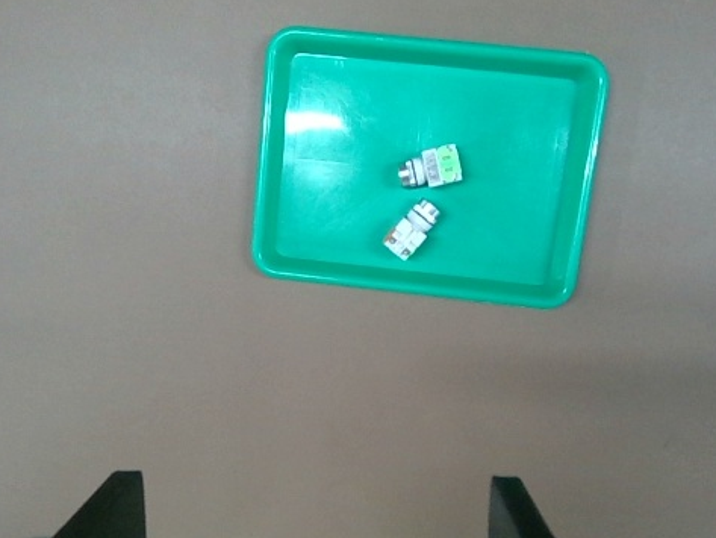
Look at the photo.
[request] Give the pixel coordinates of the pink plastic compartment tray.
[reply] I can't find the pink plastic compartment tray in this picture.
